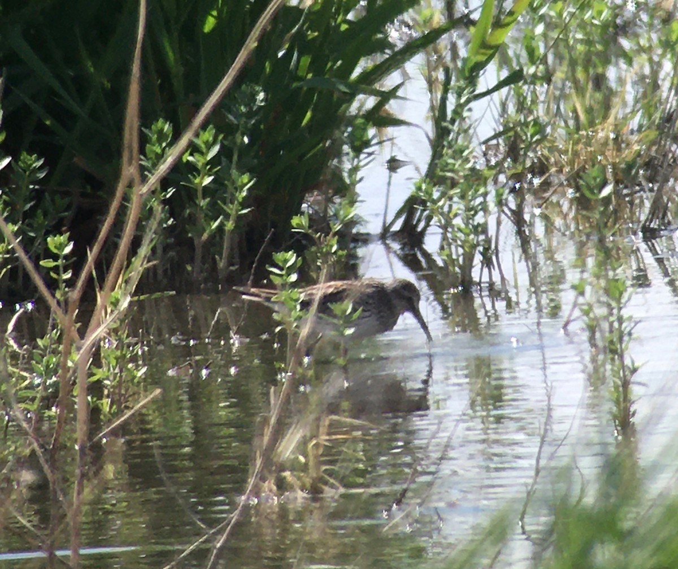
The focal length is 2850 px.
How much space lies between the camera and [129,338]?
1099cm

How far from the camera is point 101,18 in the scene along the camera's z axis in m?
14.1

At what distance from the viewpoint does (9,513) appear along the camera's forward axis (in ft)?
26.2

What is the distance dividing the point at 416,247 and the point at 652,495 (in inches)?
410

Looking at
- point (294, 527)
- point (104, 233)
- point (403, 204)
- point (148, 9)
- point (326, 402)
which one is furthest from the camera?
point (403, 204)

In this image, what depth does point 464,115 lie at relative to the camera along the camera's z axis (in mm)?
14359

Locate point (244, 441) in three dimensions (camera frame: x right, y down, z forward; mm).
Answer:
(-311, 514, 9359)

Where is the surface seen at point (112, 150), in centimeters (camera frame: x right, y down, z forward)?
(-110, -65, 1391)

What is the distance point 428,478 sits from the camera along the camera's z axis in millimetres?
8227

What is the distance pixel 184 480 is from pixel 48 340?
2.22ft

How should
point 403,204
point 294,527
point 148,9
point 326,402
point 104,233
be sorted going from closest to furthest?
point 104,233
point 294,527
point 326,402
point 148,9
point 403,204

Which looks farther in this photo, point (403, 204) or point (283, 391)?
point (403, 204)

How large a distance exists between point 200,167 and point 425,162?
6.10 metres

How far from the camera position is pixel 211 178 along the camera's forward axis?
12695mm

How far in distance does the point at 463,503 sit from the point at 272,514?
0.53 meters

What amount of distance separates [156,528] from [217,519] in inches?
7.0

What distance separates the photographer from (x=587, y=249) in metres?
15.2

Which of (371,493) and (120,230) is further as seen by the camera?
(120,230)

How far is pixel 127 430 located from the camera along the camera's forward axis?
9875 millimetres

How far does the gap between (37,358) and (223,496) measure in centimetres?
92

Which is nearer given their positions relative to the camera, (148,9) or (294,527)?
(294,527)

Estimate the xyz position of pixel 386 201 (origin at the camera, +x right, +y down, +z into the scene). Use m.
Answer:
(0.29, -0.50, 17.20)

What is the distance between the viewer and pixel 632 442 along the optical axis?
18.0 feet
